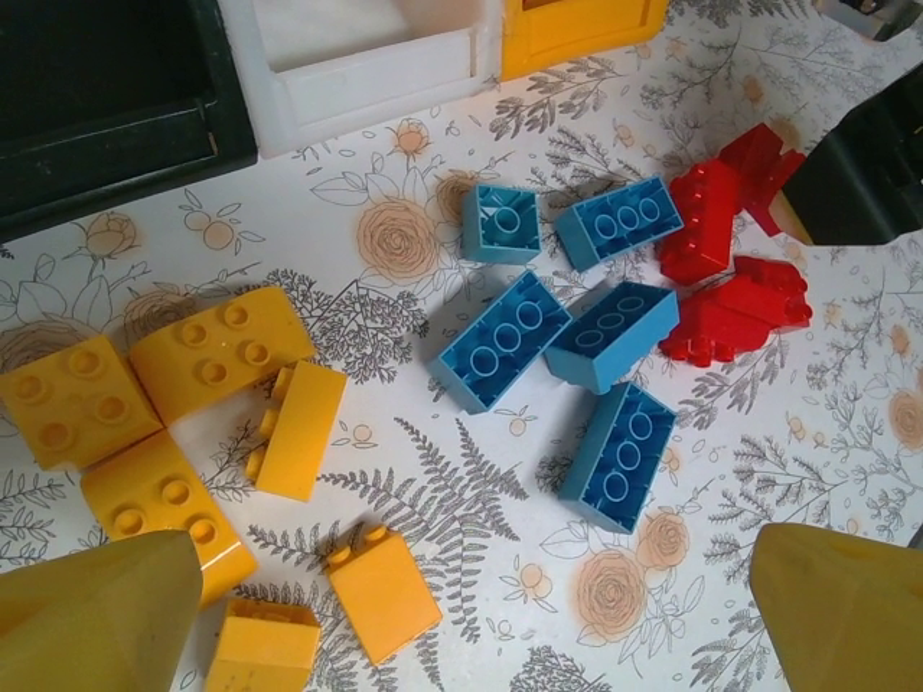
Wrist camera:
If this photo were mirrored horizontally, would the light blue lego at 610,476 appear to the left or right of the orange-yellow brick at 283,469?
left
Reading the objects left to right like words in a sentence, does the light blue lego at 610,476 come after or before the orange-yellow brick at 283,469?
after
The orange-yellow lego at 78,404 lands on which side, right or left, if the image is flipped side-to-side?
right
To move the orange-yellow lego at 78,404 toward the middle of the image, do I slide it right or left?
right
